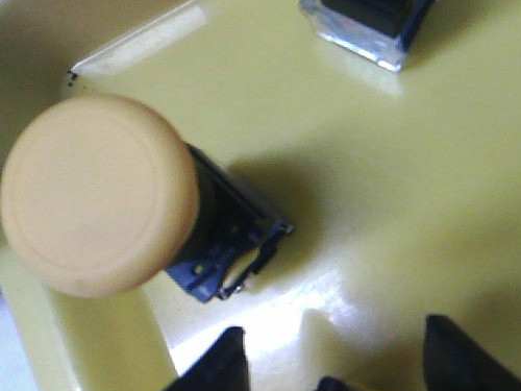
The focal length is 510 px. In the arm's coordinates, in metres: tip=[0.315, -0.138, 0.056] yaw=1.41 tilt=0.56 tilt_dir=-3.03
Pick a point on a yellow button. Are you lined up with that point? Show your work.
Yellow button: pixel (100, 196)
Where the gripper would land: (366, 347)
Offset right in the picture ≈ -0.039 m
Offset up in the picture ≈ 0.033 m
Picture right, in the arm's axes = (cos(yaw), sin(yaw)) = (cos(1.41), sin(1.41)) = (0.160, 0.987)
Picture up, in the arm's axes = (-sin(yaw), cos(yaw)) = (-0.987, 0.160)
Move = offset right · picture right + offset up · picture up = -0.039 · (0.160, 0.987) + 0.033 · (-0.987, 0.160) = (-0.039, -0.033) m
New position = tip + move = (0.315, -0.138) + (-0.039, -0.033) = (0.276, -0.171) m
Length of the move = √((-0.039)² + (-0.033)²) = 0.051 m
Lined up (within 0.02 m)? 0.051 ≥ 0.02, so no
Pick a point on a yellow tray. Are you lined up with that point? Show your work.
Yellow tray: pixel (480, 186)
Where the gripper would land: (366, 347)
Offset right in the picture ≈ 0.038 m
Offset up in the picture ≈ 0.050 m
Picture right, in the arm's axes = (cos(yaw), sin(yaw)) = (cos(1.41), sin(1.41)) = (0.160, 0.987)
Picture up, in the arm's axes = (-sin(yaw), cos(yaw)) = (-0.987, 0.160)
Move = offset right · picture right + offset up · picture up = 0.038 · (0.160, 0.987) + 0.050 · (-0.987, 0.160) = (-0.043, 0.046) m
New position = tip + move = (0.315, -0.138) + (-0.043, 0.046) = (0.272, -0.092) m
Length of the move = √((-0.043)² + 0.046²) = 0.063 m
Lined up (within 0.02 m)? 0.063 ≥ 0.02, so no
